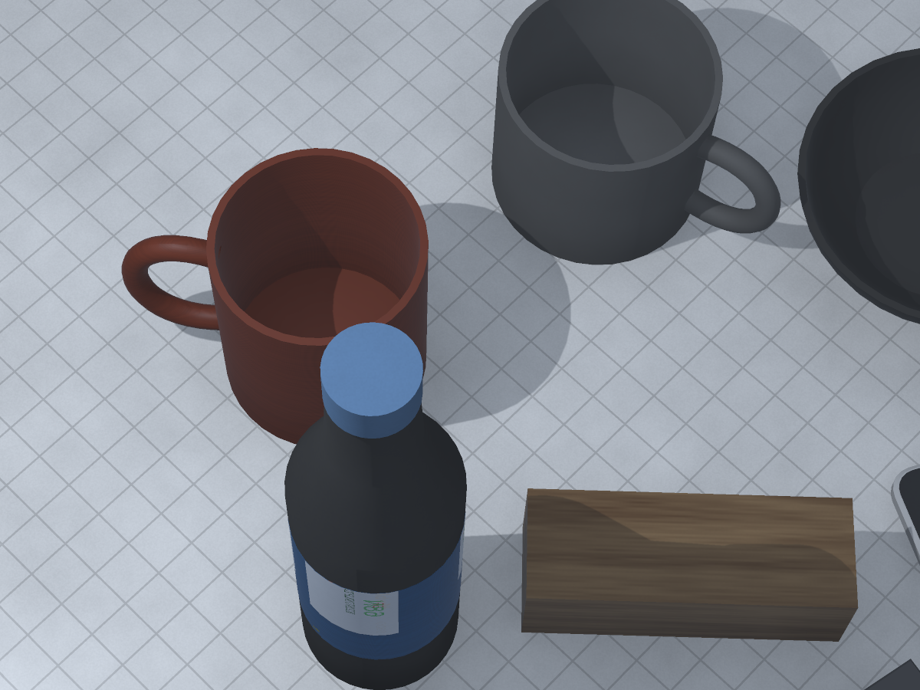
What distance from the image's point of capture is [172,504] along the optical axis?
0.890 m

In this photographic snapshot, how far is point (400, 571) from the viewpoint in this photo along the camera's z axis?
29.12 inches

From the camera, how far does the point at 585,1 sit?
91.1 centimetres

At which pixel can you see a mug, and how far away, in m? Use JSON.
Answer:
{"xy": [297, 275], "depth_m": 0.928}

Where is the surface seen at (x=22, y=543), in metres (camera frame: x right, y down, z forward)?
(-0.170, 0.077, 0.882)

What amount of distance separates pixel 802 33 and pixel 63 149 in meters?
0.321

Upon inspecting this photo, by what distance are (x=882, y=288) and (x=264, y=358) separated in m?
0.261

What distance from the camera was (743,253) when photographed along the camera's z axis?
37.06 inches

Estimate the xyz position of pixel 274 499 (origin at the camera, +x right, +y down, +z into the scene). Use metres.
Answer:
(-0.073, 0.061, 0.892)

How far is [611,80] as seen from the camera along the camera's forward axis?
96.6 cm

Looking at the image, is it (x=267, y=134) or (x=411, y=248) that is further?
(x=267, y=134)

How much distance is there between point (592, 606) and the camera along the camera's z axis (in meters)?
0.840

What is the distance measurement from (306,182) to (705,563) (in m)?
0.208

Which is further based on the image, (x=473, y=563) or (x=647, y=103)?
(x=647, y=103)

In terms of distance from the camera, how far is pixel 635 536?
2.771 feet

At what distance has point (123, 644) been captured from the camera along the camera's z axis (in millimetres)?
866

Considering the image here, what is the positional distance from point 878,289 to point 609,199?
0.400ft
